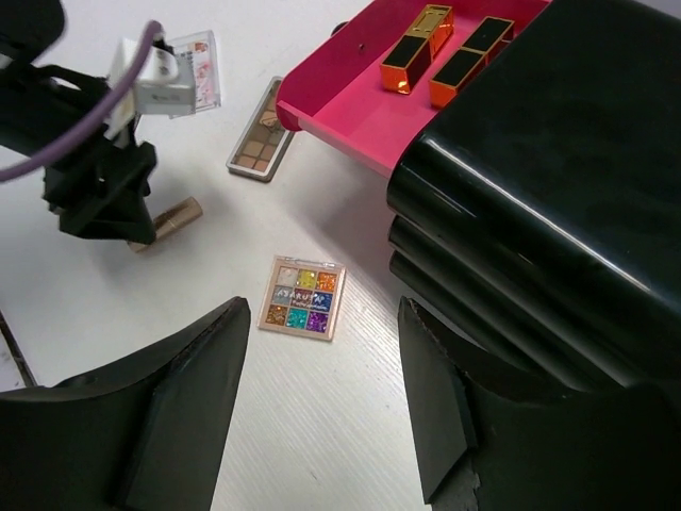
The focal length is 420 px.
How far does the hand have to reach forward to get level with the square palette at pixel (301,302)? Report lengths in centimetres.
13.2
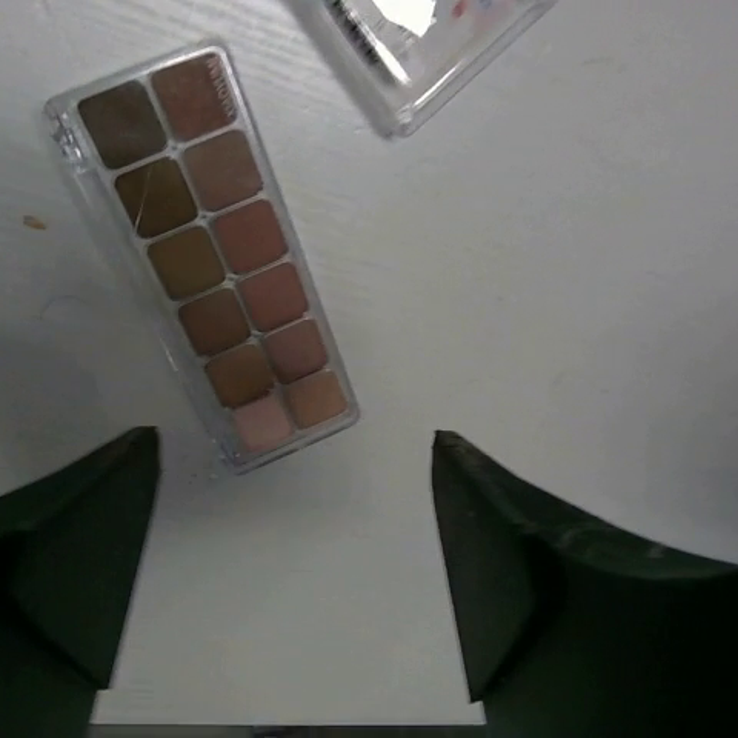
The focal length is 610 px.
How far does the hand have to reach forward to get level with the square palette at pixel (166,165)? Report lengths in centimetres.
7.4
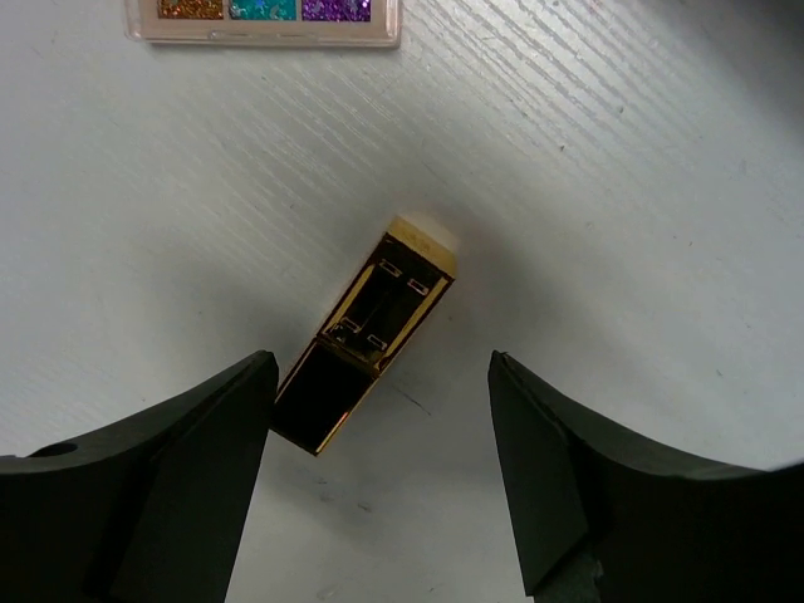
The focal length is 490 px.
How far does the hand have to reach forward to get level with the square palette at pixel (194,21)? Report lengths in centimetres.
5.7
